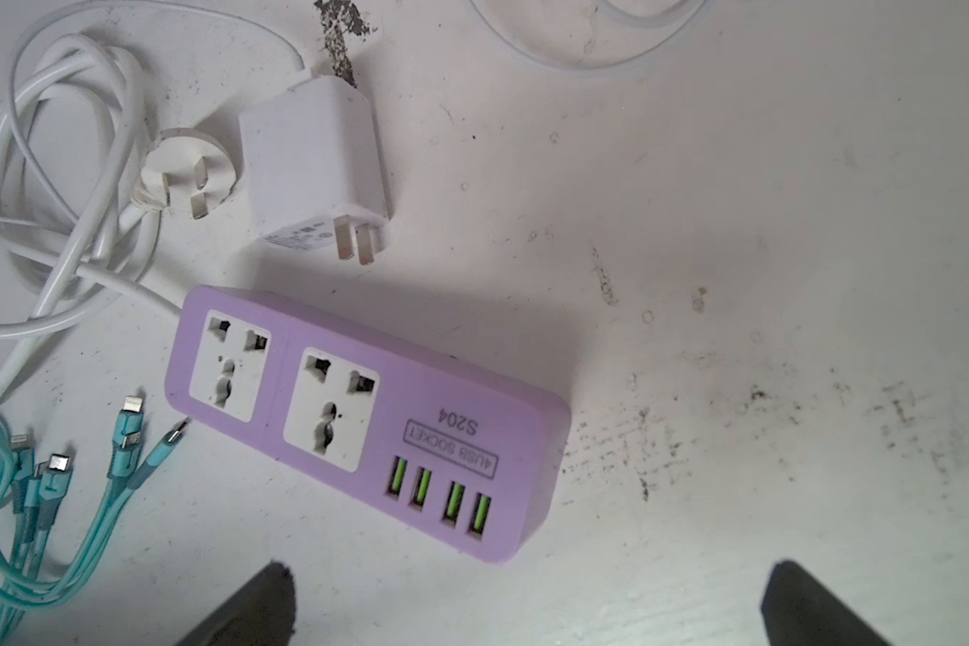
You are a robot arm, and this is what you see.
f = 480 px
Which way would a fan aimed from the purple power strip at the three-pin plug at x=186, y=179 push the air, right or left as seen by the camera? left
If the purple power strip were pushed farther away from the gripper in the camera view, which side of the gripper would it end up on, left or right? left
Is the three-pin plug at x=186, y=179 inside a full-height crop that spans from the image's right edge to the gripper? no
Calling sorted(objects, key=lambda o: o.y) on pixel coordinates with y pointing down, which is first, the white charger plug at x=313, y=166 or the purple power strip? the white charger plug
